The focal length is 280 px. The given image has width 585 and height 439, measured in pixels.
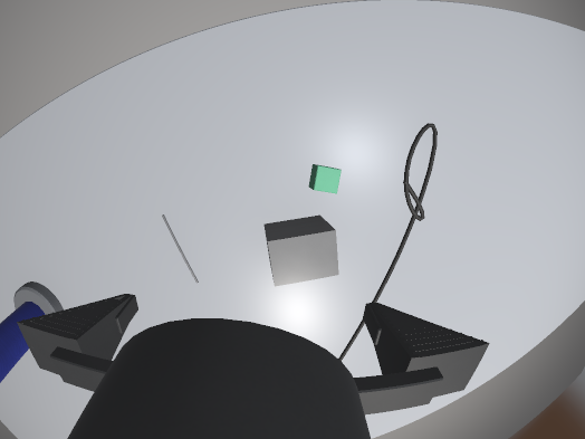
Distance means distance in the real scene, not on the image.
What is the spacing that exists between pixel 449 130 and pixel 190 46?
30.5 cm

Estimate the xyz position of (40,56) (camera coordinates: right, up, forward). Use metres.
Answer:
(-1.143, 0.774, 0.786)

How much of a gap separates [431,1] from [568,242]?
0.54 metres

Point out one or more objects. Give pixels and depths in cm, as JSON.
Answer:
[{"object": "block", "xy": [301, 249], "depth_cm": 24.5}]

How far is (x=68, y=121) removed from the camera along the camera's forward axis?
0.23 m

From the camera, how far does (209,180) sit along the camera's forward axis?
273 millimetres

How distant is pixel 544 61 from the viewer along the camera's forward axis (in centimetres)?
29.7

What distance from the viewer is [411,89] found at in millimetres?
281

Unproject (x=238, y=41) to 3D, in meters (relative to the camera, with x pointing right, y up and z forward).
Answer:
(-0.051, 0.178, 0.243)

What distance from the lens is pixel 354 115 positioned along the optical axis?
0.28m

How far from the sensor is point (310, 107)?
0.27m

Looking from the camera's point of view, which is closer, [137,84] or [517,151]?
[137,84]

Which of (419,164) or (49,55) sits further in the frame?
(49,55)

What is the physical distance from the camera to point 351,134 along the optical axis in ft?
0.93

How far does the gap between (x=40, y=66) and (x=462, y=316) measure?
1709mm

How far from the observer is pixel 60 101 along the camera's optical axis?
222mm

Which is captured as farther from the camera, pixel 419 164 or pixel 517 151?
pixel 517 151

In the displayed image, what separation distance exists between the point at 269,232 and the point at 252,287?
0.08m
